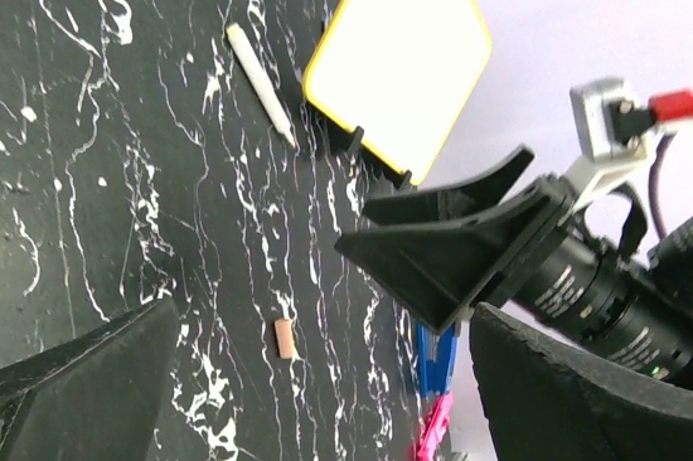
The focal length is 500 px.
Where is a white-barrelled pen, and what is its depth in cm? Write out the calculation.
Pixel: (238, 40)
Edge pixels: (230, 25), (294, 145)
Size in pixels = sqrt((294 - 230)^2 + (145 - 25)^2) = 136 px
Actual size ≈ 11.5 cm
Distance = focal length * actual size / size in pixels = 500 * 11.5 / 136 = 42.3 cm
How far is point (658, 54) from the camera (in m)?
0.642
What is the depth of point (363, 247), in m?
0.288
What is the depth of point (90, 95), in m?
0.272
